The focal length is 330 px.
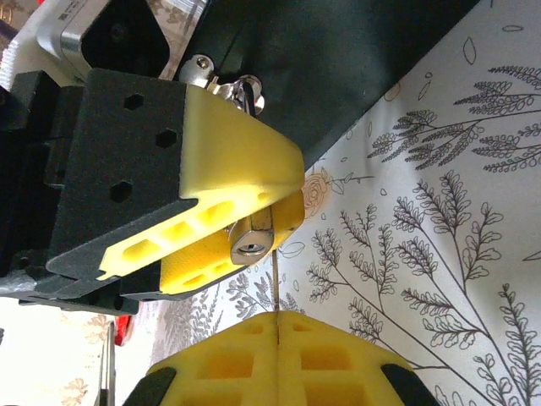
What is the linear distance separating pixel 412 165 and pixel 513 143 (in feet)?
0.115

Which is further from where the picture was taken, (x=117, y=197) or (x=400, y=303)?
(x=400, y=303)

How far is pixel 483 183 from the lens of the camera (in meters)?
0.099

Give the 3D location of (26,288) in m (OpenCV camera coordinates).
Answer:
(-0.062, 0.022, 0.083)

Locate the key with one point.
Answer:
(276, 283)

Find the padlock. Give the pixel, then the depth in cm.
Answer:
(252, 242), 10.4 cm

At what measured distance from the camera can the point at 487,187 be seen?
97mm

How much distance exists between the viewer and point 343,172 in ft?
0.529

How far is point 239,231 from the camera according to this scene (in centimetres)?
10.3

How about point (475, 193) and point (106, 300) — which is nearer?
point (475, 193)

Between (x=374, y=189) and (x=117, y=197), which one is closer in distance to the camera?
(x=117, y=197)

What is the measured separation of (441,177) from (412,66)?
5.8cm

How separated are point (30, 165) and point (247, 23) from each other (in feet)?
0.278

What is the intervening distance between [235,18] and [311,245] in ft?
0.344

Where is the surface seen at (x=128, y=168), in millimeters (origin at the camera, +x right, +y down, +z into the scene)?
(-36, -9, 83)

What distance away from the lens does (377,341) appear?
11.4 cm

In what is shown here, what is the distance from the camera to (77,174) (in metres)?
0.084

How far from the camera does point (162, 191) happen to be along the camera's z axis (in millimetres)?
79

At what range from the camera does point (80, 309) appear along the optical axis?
0.372 feet
